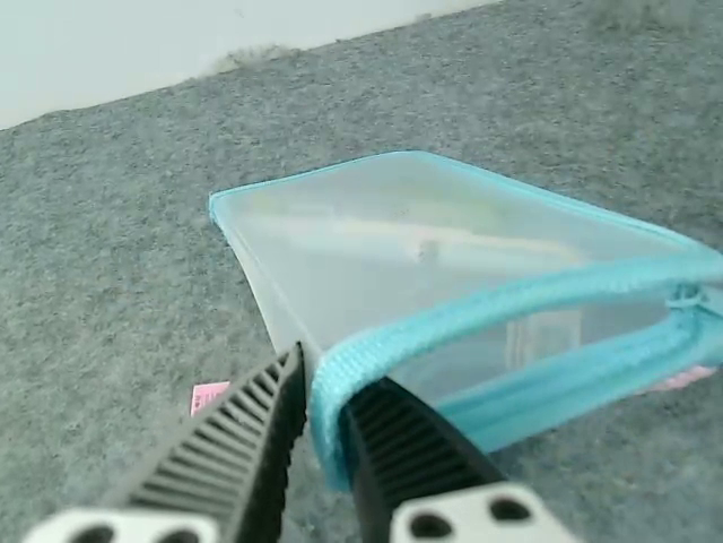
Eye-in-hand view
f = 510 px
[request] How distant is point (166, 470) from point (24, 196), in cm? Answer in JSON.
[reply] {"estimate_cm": 29.8}
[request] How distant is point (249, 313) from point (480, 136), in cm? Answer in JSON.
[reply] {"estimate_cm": 16.1}
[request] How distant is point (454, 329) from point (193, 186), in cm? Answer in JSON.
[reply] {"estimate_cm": 23.1}
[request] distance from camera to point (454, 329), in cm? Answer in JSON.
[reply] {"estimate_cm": 10.8}
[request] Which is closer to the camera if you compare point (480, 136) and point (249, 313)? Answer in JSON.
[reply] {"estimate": "point (249, 313)"}
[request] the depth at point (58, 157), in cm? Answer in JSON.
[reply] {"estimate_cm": 32.9}
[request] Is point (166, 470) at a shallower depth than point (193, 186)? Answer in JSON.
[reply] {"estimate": true}
